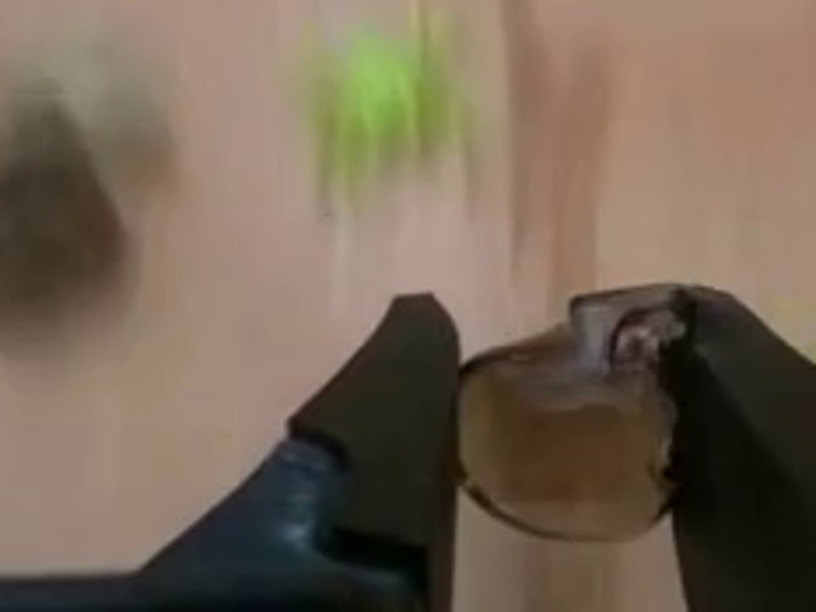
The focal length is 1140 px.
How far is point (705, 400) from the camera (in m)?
0.09
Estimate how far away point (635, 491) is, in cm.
9.9
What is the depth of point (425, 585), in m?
0.08
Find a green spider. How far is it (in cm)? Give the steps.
Position in the image: (383, 78)
Edge pixels: (311, 123), (453, 63)
Span in pixels = √((453 − 311)² + (123 − 63)²) = 154 px
Real span ≈ 2.1 cm
Depth = focal length × real span / span in pixels = 1140 × 2.1 / 154 = 15.5 cm
